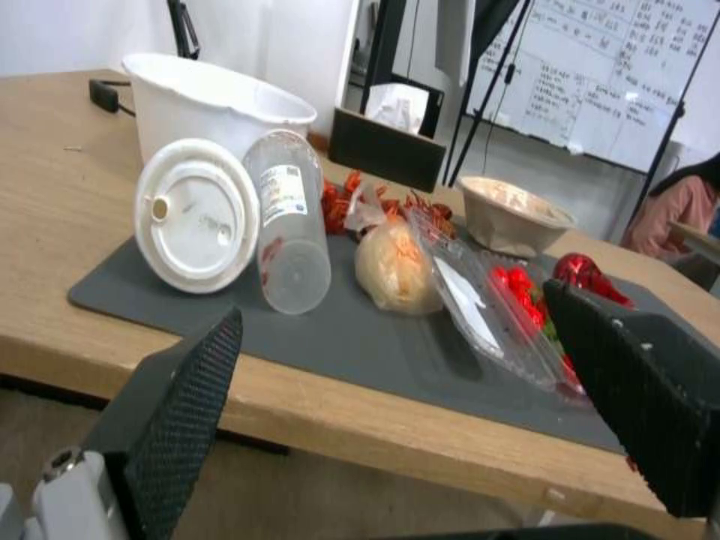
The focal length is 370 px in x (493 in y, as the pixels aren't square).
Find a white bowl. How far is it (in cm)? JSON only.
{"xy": [514, 222], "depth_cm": 51.8}
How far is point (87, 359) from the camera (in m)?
0.21
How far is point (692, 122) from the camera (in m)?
2.50
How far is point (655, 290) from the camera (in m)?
0.64
